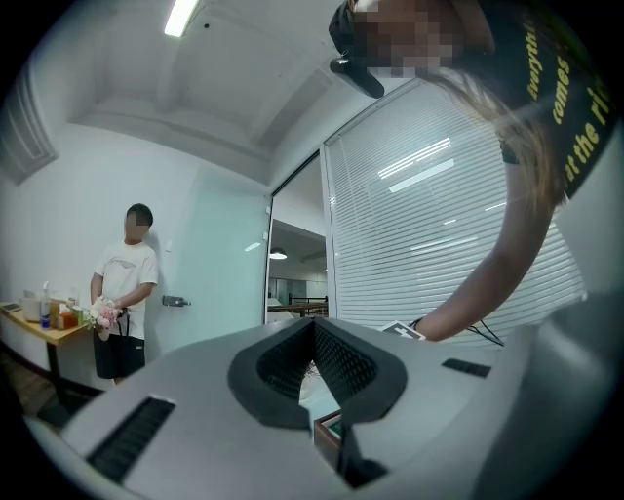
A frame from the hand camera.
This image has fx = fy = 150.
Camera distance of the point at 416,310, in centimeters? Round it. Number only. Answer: 47
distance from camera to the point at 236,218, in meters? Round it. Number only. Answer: 1.39
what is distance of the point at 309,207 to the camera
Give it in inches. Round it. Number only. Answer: 96
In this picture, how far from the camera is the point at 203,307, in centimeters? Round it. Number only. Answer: 102
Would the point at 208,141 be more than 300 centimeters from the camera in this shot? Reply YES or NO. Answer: NO
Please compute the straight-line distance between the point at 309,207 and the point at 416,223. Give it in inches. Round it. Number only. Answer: 80
